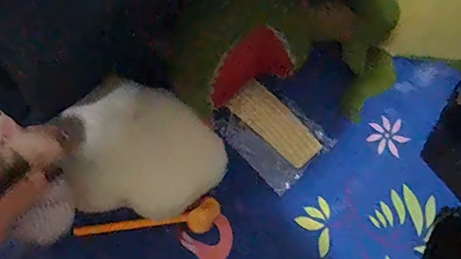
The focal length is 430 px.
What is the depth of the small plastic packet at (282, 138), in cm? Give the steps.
Edges: (234, 96), (305, 170)
True size ≈ 12.1 cm
Size in pixels = sqrt((305 - 234)^2 + (170 - 96)^2) = 103 px
Distance from the camera = focal length * true size / size in pixels = 430 * 12.1 / 103 = 50.5 cm
